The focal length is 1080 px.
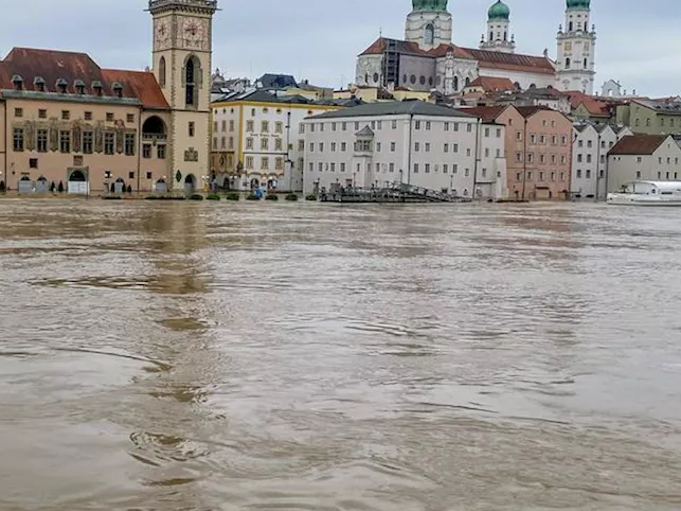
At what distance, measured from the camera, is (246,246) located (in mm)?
33961

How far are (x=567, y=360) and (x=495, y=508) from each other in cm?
643

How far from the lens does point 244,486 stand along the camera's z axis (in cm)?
814

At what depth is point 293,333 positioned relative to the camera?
51.4 ft

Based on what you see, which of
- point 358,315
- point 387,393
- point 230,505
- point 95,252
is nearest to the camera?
point 230,505

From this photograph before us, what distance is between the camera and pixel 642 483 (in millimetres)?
8698

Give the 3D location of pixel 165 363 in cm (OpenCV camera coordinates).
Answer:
(-212, 131, 1295)

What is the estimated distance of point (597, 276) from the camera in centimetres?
2656

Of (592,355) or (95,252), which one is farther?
(95,252)

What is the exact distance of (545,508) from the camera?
7.97 m

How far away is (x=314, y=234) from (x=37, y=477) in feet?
111

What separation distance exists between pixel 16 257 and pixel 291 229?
19.1 metres

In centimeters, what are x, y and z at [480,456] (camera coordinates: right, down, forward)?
(118, 171, 930)

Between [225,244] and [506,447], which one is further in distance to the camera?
[225,244]

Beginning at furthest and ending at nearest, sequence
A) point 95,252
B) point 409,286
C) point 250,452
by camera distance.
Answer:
point 95,252, point 409,286, point 250,452

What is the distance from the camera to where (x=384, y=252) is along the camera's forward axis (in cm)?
3274

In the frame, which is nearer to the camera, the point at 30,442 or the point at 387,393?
the point at 30,442

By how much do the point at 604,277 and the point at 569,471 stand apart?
17.9 meters

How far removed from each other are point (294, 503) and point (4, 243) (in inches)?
1064

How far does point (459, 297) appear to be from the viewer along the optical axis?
2101 centimetres

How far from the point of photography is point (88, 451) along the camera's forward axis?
351 inches

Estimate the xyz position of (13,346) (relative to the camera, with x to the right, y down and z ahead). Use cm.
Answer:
(-426, 118, 1372)

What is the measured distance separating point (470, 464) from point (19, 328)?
8.47m
